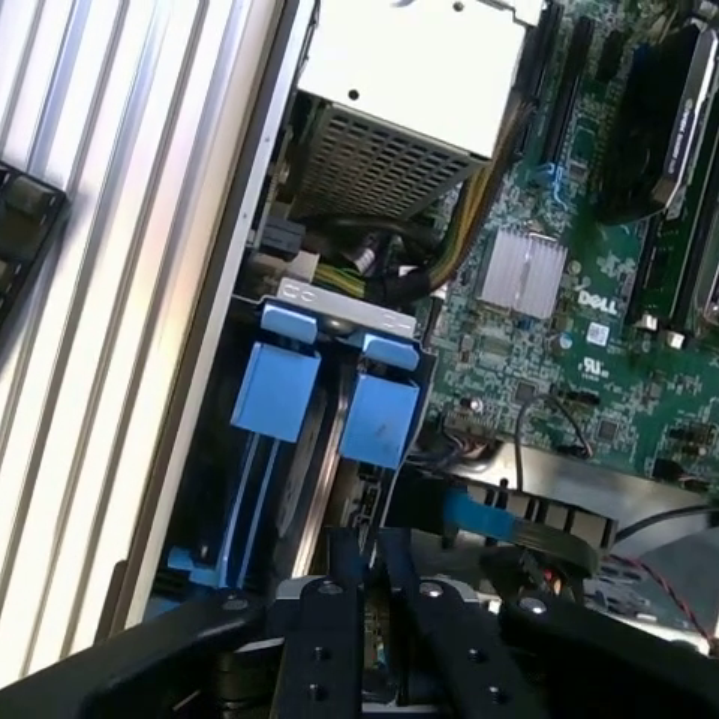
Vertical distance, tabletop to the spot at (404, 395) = 0.16 m
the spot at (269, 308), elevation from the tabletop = 0.16 m
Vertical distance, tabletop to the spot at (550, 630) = 0.25 m
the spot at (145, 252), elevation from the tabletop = 0.00 m
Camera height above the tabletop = 0.34 m
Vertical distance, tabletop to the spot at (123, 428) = 0.00 m
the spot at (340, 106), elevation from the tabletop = 0.17 m
